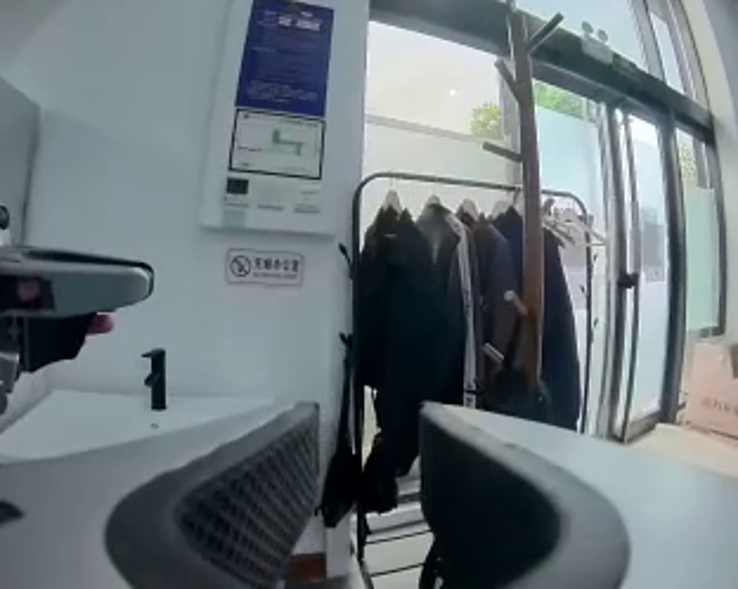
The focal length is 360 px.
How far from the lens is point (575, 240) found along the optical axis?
1157 mm

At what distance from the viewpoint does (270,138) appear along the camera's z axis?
1.036 meters

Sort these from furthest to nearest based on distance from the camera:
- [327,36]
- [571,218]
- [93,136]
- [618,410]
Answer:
[618,410]
[571,218]
[327,36]
[93,136]

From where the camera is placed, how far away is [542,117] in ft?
5.848

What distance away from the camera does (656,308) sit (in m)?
2.198

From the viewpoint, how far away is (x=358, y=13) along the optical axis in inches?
42.38

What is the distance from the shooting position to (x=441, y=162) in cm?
160.6

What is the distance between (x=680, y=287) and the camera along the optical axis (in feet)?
7.298

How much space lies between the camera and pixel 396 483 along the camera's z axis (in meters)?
1.136

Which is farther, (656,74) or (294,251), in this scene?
(656,74)

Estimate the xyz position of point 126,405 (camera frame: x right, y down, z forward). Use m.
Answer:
(-0.707, 0.348, 0.939)

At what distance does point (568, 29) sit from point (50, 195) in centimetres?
282.1

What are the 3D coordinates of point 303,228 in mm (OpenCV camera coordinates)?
(-206, -206, 1099)

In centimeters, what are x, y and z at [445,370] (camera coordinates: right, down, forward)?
(20.8, 20.9, 96.8)

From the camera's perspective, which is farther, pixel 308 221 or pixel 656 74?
pixel 656 74

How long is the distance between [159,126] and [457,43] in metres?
1.572

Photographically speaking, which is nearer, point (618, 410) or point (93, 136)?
point (93, 136)

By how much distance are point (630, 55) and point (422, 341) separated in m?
3.053

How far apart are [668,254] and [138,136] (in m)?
3.290

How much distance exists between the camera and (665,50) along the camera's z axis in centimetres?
225.6

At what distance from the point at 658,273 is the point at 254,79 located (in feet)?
9.261

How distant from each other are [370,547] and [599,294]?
1844 mm

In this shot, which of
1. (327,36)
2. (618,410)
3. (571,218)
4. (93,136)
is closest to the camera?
(93,136)
